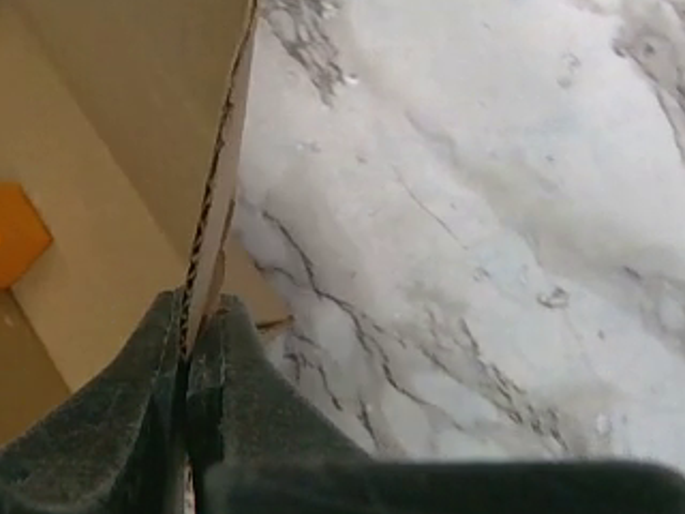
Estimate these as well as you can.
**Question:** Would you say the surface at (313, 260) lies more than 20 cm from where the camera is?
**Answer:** yes

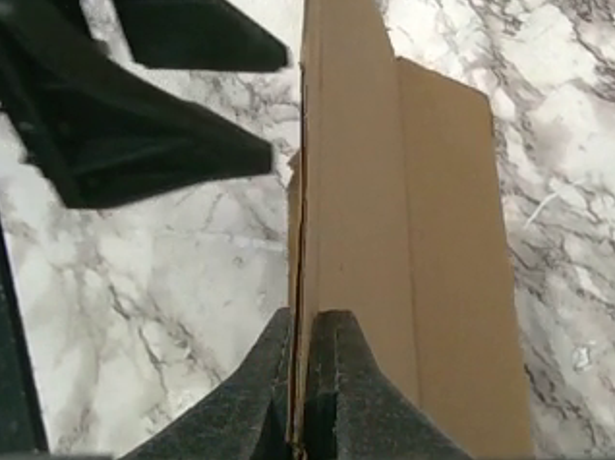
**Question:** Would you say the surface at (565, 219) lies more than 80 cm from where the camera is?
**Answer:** no

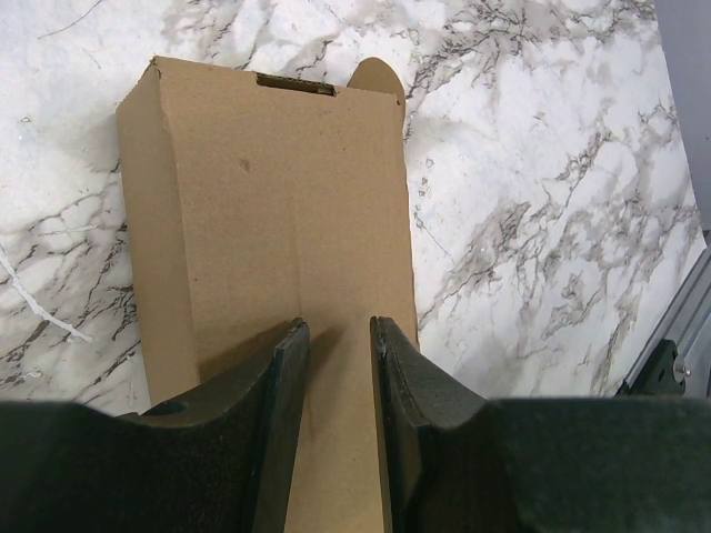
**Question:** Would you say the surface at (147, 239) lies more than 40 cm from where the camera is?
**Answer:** no

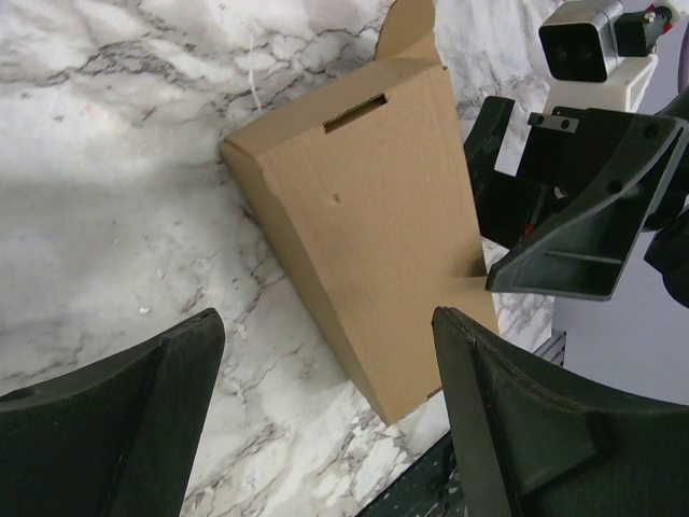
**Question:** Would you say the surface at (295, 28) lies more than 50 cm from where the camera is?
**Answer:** no

